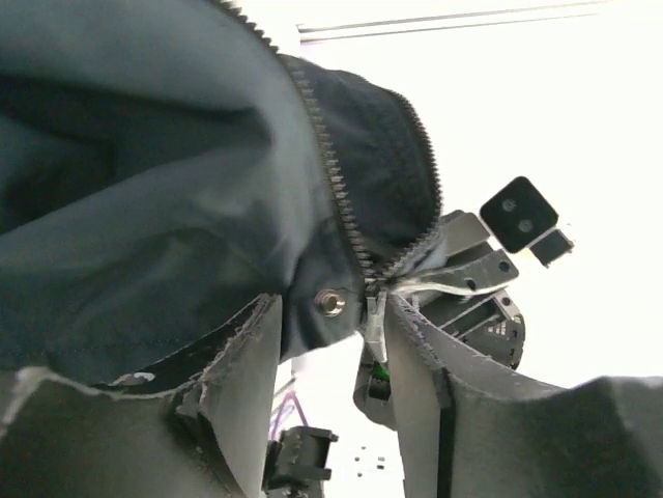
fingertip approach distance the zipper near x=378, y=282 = 1.3 cm
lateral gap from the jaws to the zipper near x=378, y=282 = 1.8 cm to the right
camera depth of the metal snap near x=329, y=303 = 14.9 cm
